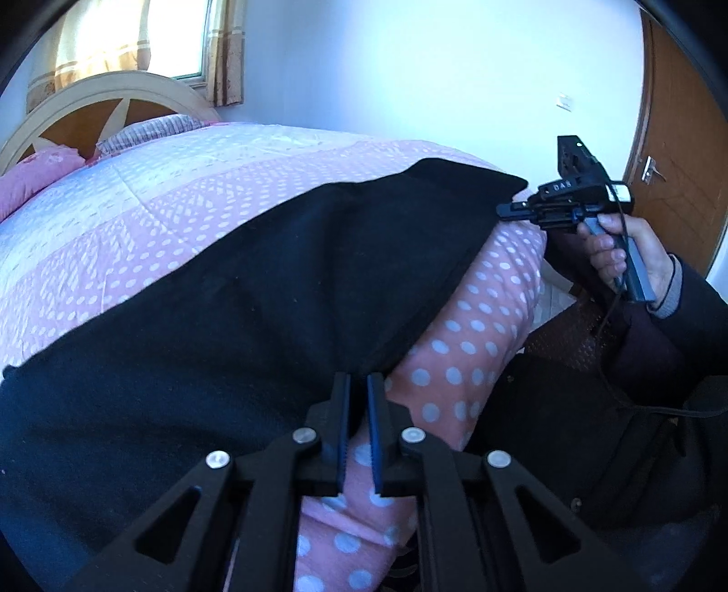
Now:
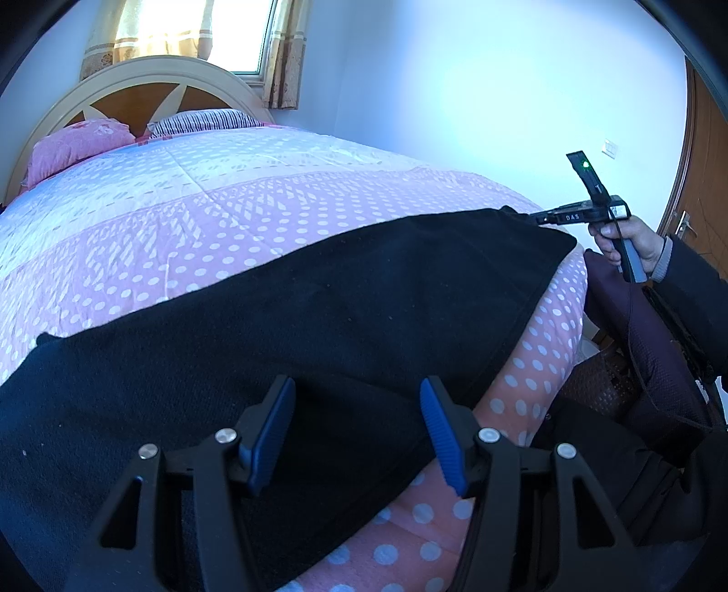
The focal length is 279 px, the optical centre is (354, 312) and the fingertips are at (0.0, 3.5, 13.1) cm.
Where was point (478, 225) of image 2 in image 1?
[406, 185]
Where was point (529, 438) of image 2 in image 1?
[474, 407]
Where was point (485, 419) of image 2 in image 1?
[405, 394]
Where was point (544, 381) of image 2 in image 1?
[487, 342]
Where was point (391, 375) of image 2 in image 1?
[294, 363]
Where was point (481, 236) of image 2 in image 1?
[409, 195]
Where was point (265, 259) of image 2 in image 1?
[186, 259]
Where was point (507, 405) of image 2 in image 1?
[434, 375]
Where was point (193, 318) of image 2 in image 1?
[112, 328]
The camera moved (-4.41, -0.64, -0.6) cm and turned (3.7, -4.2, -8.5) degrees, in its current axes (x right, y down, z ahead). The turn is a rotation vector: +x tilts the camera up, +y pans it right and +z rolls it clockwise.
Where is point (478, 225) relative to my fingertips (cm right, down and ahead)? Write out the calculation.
In image 1: (406, 185)
Lens distortion: too large to triangulate
Depth by eye ≈ 27.2 cm
Right of the camera ≈ 13.5 cm
Down from the camera ≈ -9.4 cm
From the fingertips = (right, down, depth) - fingertips = (13.5, -9.4, 27.2) - (0.0, 3.5, 13.1) = (13.5, -12.9, 14.1) cm
Between the fingers? no
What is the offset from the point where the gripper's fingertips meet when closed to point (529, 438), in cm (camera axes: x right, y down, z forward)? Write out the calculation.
In image 1: (474, 407)
Lens distortion: too large to triangulate
Depth by eye ≈ 13.7 cm
Right of the camera ≈ 11.0 cm
Down from the camera ≈ 7.9 cm
From the fingertips = (right, down, depth) - fingertips = (11.0, 7.9, 13.7) - (0.0, 3.5, 13.1) = (11.0, 4.4, 0.6) cm
Between the fingers? no
